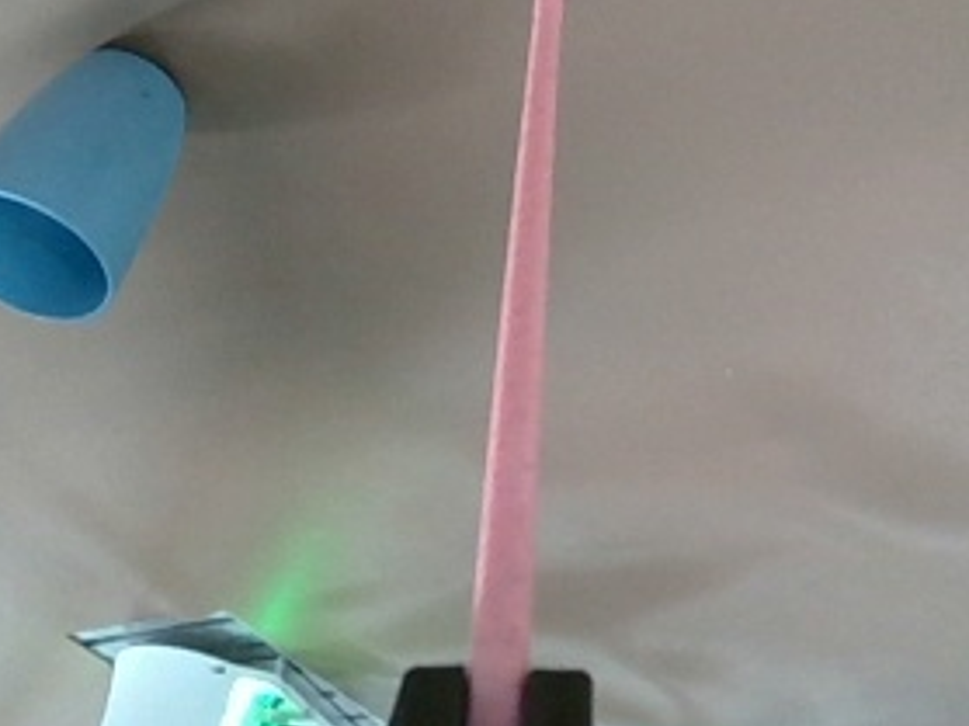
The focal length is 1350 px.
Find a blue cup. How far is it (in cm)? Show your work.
Pixel: (64, 185)
Edges: (7, 123), (141, 249)
Span in the image = √((141 − 7)² + (249 − 123)²) = 184 px
True span ≈ 7.4 cm
Depth = focal length × true span / span in the image = 1350 × 7.4 / 184 = 54.3 cm
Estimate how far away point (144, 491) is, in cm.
88.7
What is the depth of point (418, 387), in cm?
73.5
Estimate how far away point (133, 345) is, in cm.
76.2
